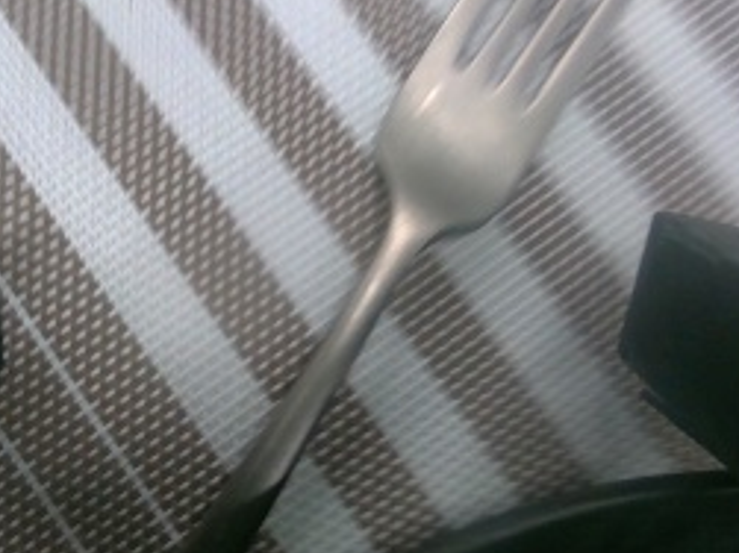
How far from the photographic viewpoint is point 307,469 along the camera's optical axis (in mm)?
96

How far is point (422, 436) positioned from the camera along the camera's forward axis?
0.10 metres

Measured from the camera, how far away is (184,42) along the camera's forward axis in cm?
9.8

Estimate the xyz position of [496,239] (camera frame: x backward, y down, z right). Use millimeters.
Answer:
(-105, -6, 19)

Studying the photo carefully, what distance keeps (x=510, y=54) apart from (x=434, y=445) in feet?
0.20

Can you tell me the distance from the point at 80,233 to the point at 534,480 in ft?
0.26

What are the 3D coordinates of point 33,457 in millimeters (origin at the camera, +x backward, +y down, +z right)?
(-88, 27, -50)

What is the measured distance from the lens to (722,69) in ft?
0.38

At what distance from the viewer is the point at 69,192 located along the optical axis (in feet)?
0.30

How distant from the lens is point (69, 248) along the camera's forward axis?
0.300 feet

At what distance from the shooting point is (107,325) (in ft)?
0.30

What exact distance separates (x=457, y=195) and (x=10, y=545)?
0.282 ft

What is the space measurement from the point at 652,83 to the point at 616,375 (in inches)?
1.87

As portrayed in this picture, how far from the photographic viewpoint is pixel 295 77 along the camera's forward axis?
0.10 m

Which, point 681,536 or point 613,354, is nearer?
point 681,536

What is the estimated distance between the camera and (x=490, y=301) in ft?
0.34

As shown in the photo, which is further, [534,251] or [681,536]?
[534,251]

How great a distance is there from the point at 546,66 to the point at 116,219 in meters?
0.07

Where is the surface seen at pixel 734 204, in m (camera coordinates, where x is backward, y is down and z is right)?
(-0.113, -0.011, 0.058)

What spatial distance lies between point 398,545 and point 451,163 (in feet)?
0.19
